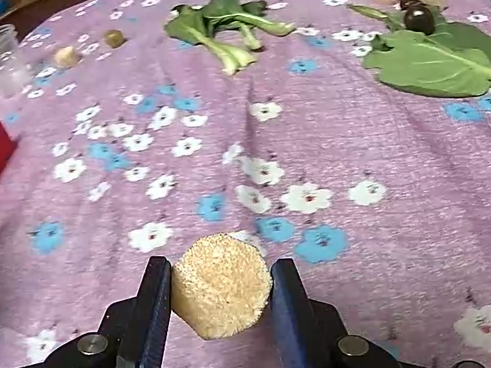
Q1. Suppose the dark fruit @ [418, 15] is pushed on its right side, camera view. Does it slide toward the beige round chunk?
A1. Yes

Q2. Should a gripper that must stay clear of the beige round chunk avoid moving left from the dark fruit @ [418, 15], as seen by the camera?
A2. Yes

Q3. To stretch a string straight from the camera to one object, which needs the shorter string, the beige round chunk or the small green fruit @ [114, 37]?
A3. The beige round chunk

Q4. Suppose we store range-from-camera for the beige round chunk and the dark fruit @ [418, 15]. Which gets the minimum of the two ranges, the dark fruit @ [418, 15] or the beige round chunk?
A4. The beige round chunk

